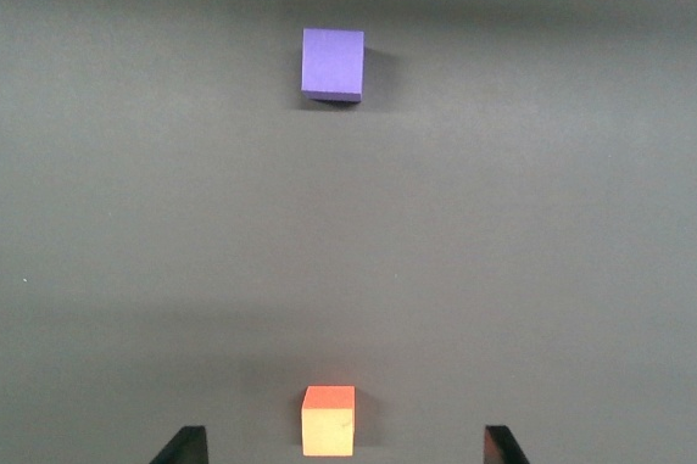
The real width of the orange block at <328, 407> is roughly 61mm.
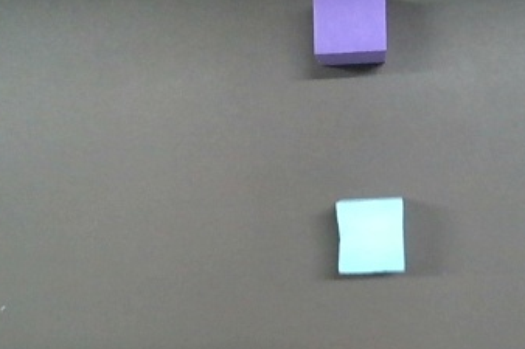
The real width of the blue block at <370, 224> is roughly 57mm.
